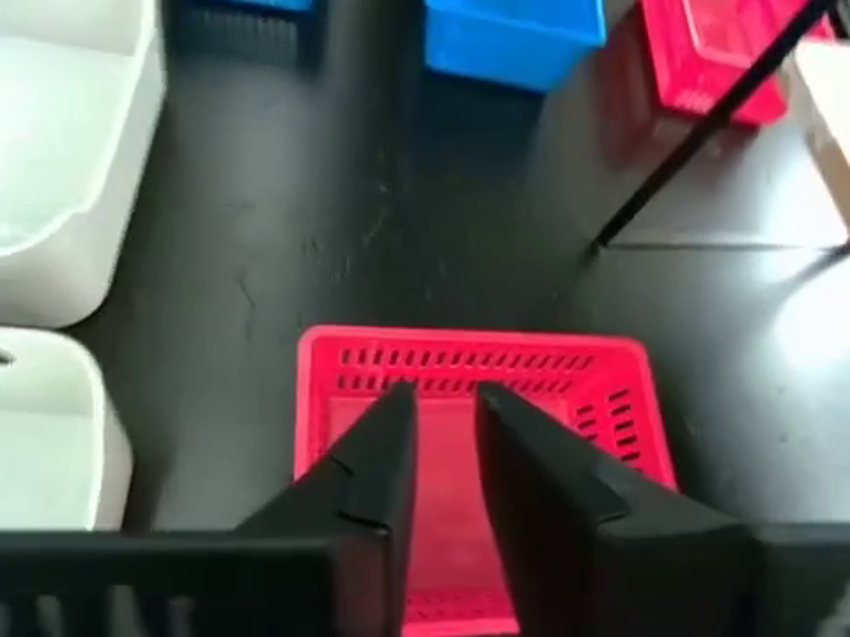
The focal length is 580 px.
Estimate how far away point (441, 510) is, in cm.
27.0
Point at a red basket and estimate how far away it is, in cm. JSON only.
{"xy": [581, 374], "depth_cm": 28.4}
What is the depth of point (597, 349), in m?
0.264
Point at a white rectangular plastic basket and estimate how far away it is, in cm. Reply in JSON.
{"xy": [4, 89], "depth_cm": 32.8}
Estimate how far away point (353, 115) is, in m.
0.365
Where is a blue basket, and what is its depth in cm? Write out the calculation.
Position in the image: (516, 43)
Endpoints: (425, 46), (597, 46)
Apparent size = 597 - 425 = 172 px
Real size ≈ 11.1 cm
Distance = focal length × real size / apparent size = 580 × 11.1 / 172 = 37.4 cm
